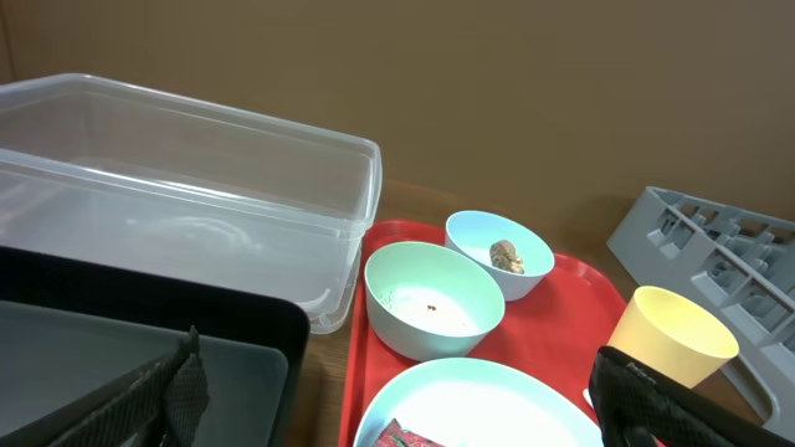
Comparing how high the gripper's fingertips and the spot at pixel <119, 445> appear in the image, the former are higher.
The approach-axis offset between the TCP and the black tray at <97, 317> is 152 millimetres.
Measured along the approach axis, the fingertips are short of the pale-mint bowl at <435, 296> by 235 millimetres.
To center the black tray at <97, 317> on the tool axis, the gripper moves 211 millimetres left and 109 millimetres down.
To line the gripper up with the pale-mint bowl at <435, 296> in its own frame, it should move 34 millimetres right and 151 millimetres down.
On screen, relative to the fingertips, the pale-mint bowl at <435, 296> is higher.
